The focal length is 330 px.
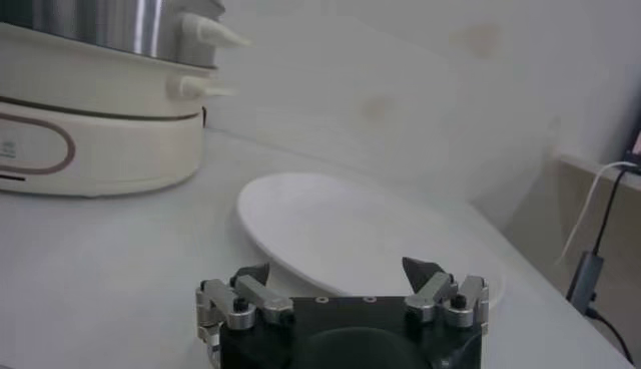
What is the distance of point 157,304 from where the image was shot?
23.5cm

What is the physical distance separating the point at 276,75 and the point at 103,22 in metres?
0.438

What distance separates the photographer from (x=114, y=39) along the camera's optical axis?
0.287 metres

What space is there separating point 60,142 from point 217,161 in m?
0.263

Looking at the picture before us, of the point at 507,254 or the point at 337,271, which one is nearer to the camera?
the point at 337,271

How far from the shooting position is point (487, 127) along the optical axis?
0.696 meters

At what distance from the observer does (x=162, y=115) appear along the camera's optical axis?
1.155ft

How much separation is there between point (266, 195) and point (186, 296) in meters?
0.190

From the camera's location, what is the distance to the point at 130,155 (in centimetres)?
33.9

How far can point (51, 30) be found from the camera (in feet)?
0.872

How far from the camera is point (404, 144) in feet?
2.351

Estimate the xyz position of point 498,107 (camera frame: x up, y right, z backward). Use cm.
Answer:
(17.2, 36.5, -68.4)

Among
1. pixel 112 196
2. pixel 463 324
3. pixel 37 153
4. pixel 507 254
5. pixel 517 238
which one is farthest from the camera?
pixel 517 238

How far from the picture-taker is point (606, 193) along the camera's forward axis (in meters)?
0.561

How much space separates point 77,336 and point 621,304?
3.265ft

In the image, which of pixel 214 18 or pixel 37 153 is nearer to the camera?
pixel 37 153

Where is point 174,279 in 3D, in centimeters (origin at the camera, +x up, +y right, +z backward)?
(-7.1, -11.9, -26.4)

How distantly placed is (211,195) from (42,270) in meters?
0.207

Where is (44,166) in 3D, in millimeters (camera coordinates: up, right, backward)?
(22, -257, -301)

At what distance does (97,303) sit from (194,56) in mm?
259

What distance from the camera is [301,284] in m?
0.298

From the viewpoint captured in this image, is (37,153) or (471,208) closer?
(37,153)

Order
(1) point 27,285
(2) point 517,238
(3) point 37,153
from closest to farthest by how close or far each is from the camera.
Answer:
(1) point 27,285, (3) point 37,153, (2) point 517,238
